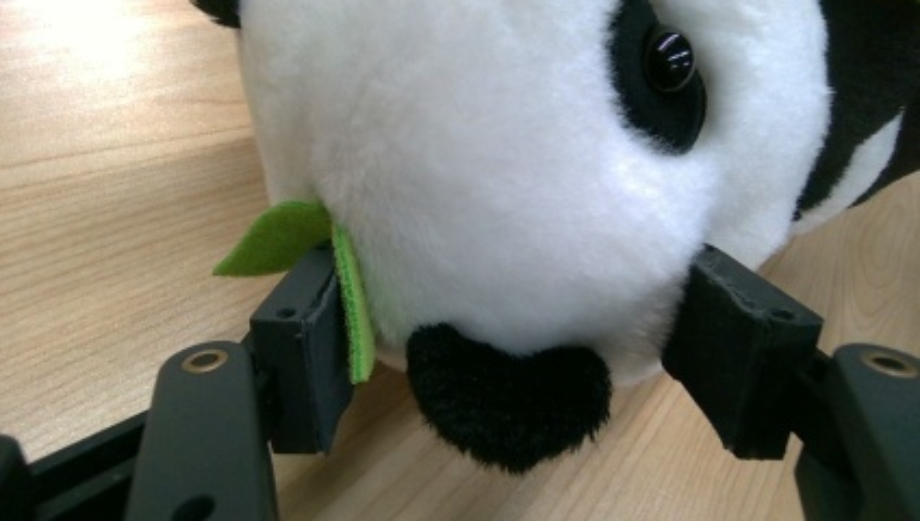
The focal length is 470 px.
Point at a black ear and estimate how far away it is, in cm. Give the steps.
Pixel: (513, 407)
Opposite edges: (412, 388), (607, 419)
Span in the image = √((607 − 412)² + (419 − 388)²) = 197 px
Physical span ≈ 3.6 cm
Depth = focal length × physical span ÷ span in the image = 470 × 3.6 ÷ 197 = 8.6 cm
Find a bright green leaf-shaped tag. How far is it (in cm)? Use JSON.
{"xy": [359, 328], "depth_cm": 7.9}
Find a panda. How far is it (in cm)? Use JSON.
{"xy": [539, 144], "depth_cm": 7.7}
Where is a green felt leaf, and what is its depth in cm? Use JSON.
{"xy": [291, 226], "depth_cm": 9.2}
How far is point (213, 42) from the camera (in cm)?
16.5
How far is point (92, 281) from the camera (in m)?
0.109
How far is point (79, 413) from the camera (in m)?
0.095
